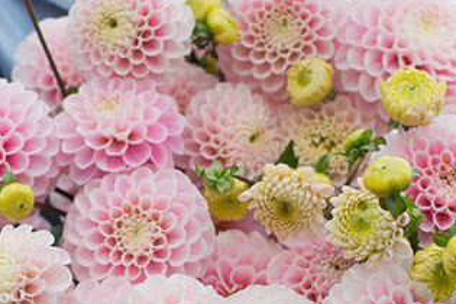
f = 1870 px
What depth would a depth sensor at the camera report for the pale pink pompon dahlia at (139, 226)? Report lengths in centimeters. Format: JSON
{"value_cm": 99.4}

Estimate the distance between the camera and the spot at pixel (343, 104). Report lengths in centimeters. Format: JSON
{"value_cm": 104.6}

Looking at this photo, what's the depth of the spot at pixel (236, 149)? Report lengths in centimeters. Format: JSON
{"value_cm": 102.9}

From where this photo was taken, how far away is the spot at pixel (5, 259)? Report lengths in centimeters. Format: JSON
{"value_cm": 97.4}

